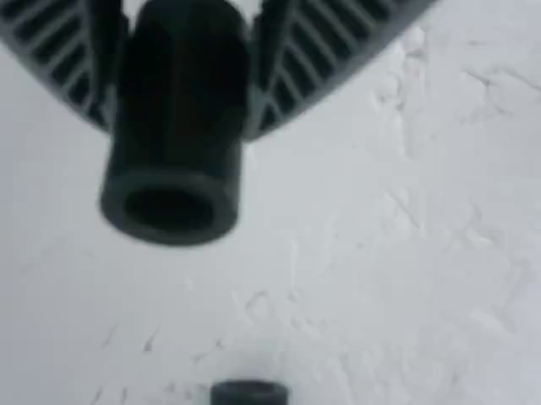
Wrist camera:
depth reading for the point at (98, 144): 20.1 centimetres
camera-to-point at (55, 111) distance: 20.0 centimetres
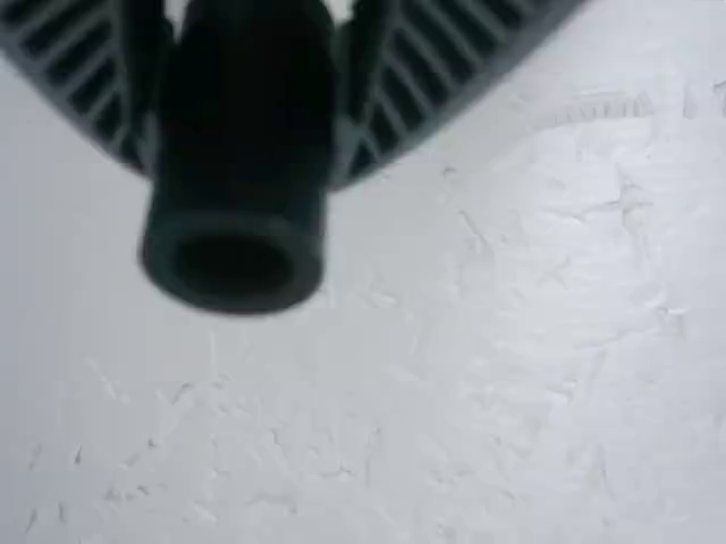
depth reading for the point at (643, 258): 25.0 centimetres
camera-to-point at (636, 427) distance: 24.8 centimetres
